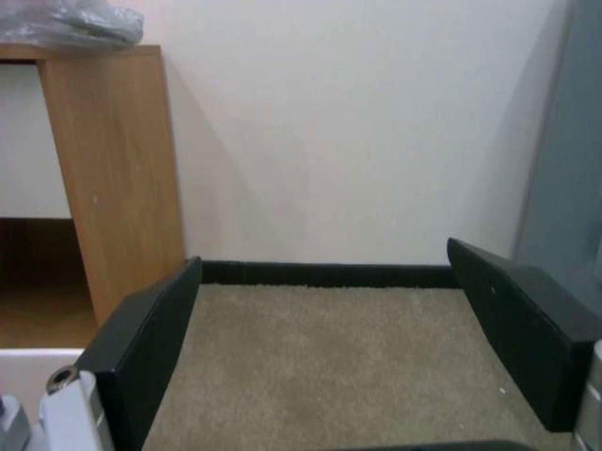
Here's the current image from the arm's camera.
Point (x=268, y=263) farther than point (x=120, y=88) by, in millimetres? Approx. 309mm
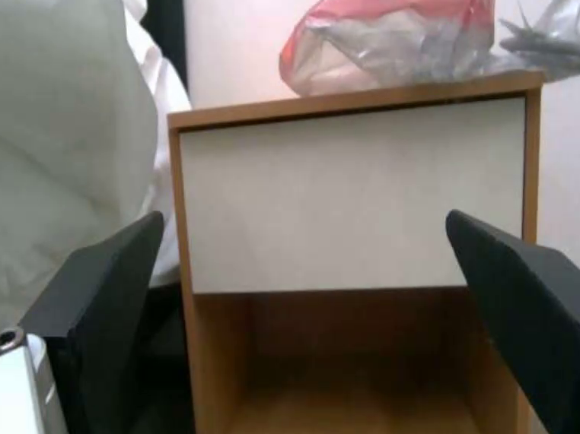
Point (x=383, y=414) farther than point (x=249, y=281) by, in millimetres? Approx. 159mm
